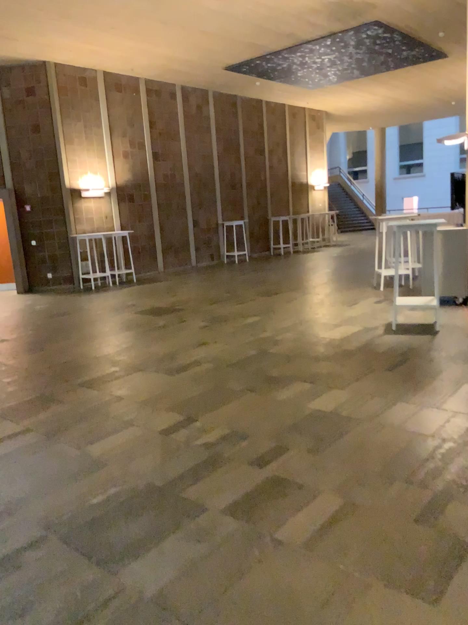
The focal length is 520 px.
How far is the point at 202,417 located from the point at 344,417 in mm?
990

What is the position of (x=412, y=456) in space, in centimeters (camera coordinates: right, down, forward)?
(102, 86, 294)

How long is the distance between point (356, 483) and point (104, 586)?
133cm

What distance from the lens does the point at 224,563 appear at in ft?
7.12

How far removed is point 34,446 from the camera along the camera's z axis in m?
3.43

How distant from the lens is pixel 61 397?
14.1 ft

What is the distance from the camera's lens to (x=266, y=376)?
4496mm

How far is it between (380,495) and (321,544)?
490mm

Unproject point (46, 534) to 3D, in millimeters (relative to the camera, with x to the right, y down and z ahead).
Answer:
(-879, 1077, 2439)

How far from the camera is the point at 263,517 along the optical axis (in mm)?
2477

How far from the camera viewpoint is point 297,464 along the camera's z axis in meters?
2.96

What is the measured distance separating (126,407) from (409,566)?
2.45 meters

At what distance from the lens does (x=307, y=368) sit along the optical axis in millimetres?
4621

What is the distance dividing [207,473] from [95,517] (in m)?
0.66

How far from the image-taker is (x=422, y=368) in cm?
440

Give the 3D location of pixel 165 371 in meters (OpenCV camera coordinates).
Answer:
(-0.62, 0.61, 4.81)

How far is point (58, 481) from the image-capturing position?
2934 mm
